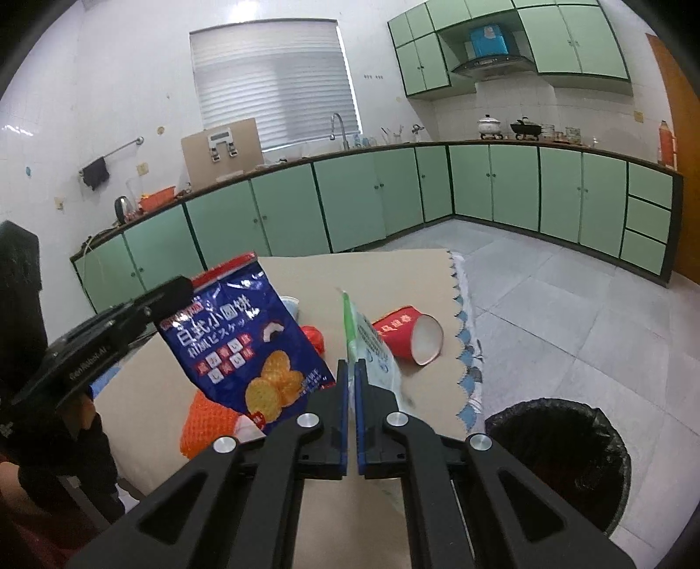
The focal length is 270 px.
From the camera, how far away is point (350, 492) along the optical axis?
0.163 metres

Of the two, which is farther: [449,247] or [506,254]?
[449,247]

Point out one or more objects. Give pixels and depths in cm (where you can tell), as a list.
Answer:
- blue biscuit packet (245, 333): 17.6 cm
- red paper cup (409, 335): 25.0 cm
- bin (565, 442)
- green-and-white wrapper (372, 350): 13.5 cm
- table (394, 272): 46.3 cm

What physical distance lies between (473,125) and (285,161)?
2.020 m

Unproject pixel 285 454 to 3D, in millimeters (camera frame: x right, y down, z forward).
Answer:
(-18, 42, 62)

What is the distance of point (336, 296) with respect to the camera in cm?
42.9

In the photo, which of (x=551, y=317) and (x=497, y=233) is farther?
(x=497, y=233)

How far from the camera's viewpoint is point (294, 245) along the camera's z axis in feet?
5.717

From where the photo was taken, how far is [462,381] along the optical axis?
0.233 metres

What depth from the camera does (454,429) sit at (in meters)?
0.191

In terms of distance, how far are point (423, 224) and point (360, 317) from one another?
2296mm

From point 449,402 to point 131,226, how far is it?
1.732 meters

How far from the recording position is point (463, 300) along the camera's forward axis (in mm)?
341

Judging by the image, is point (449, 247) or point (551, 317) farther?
point (449, 247)

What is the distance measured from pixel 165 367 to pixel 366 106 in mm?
2656

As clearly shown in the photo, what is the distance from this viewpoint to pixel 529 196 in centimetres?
162.1

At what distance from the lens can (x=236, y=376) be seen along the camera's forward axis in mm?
165

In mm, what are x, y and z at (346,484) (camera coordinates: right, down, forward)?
(-4, 141, 170)
